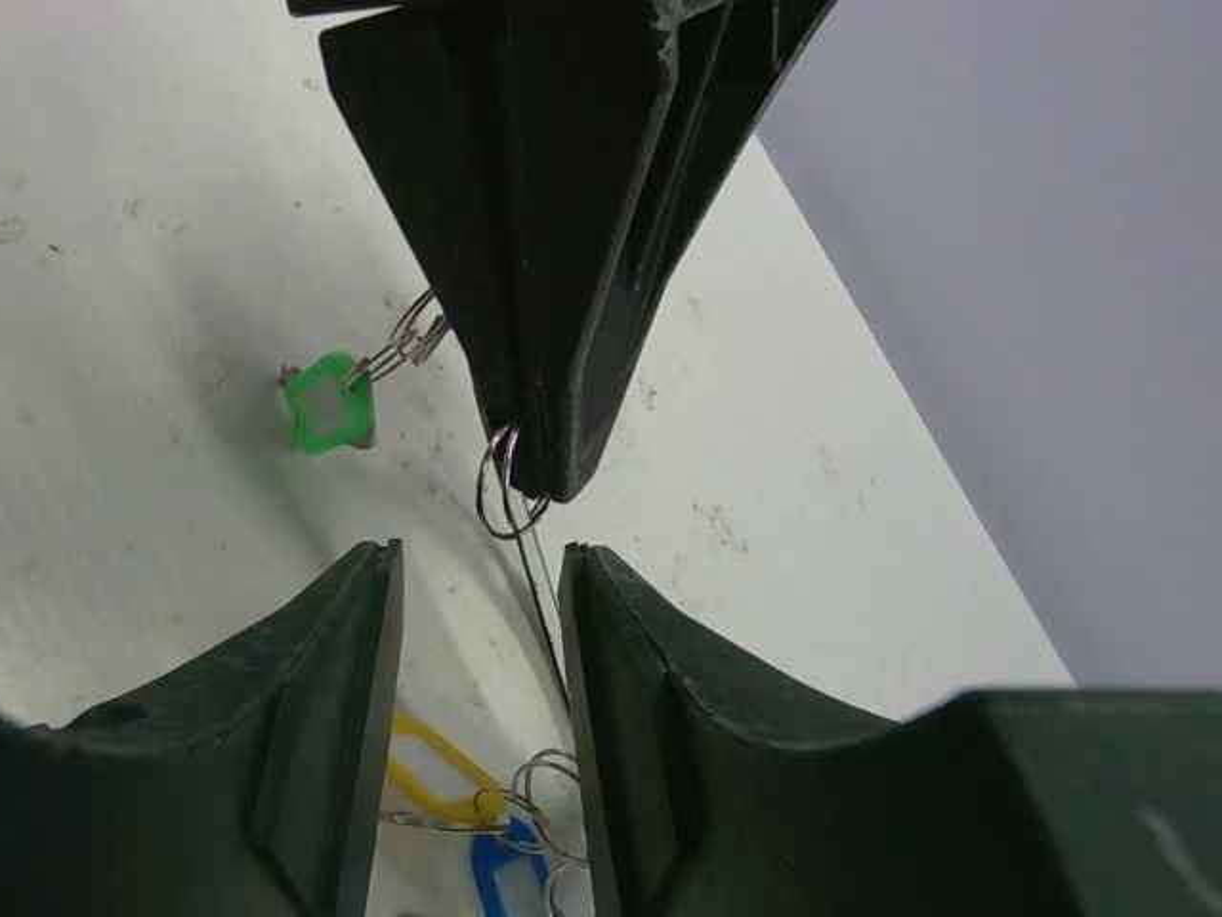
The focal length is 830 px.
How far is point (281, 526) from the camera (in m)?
0.219
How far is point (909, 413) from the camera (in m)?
0.613
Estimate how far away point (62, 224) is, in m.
0.214
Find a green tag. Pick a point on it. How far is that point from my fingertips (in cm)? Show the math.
Where the fingertips would meet: pixel (481, 559), depth ≈ 14.9 cm
Green tag: pixel (333, 409), depth ≈ 22.5 cm
Ahead = object depth - fingertip depth = 22.5 - 14.9 = 7.6 cm
Right of the fingertips ≈ -4.2 cm
Down from the fingertips ≈ -3.1 cm
Straight-line distance = √(ahead² + right² + down²) = √(7.6² + (-4.2)² + (-3.1)²) = 9.2 cm
